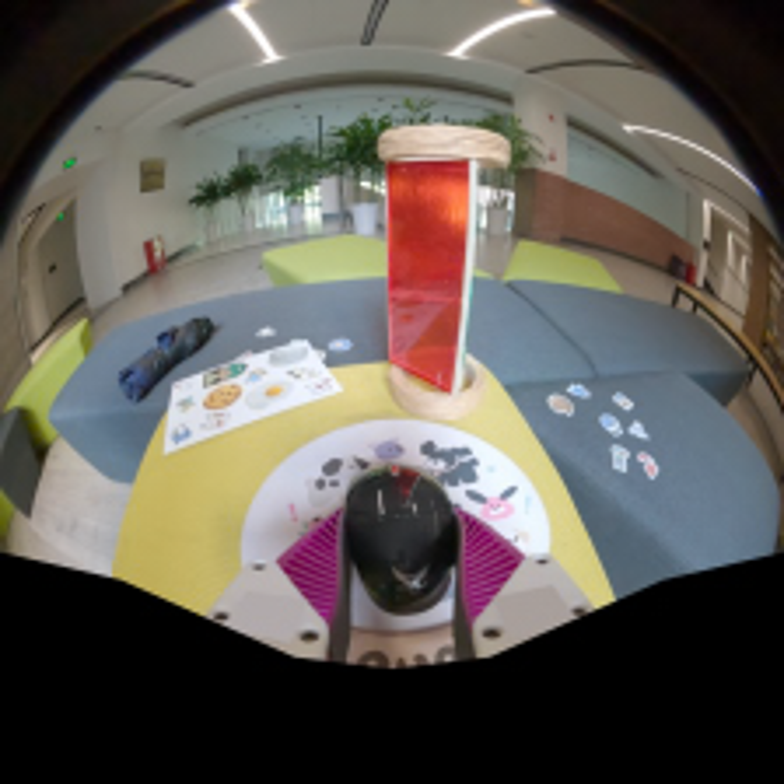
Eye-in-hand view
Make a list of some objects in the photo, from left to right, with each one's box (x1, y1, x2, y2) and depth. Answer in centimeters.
folded dark blue umbrella: [119, 318, 214, 402]; 46.1 cm
red fire extinguisher: [144, 234, 164, 273]; 349.6 cm
green potted plant: [189, 175, 228, 242]; 431.2 cm
green potted plant: [224, 161, 262, 231]; 441.4 cm
round white board: [242, 420, 550, 634]; 23.1 cm
green ottoman: [262, 234, 388, 287]; 100.3 cm
green potted plant: [266, 140, 322, 224]; 446.4 cm
green potted plant: [329, 112, 396, 234]; 269.0 cm
green potted plant: [469, 112, 542, 234]; 292.0 cm
green ottoman: [504, 242, 623, 294]; 104.0 cm
small sticker: [546, 396, 574, 416]; 37.5 cm
small sticker: [598, 413, 623, 438]; 34.3 cm
small sticker: [609, 444, 630, 472]; 29.7 cm

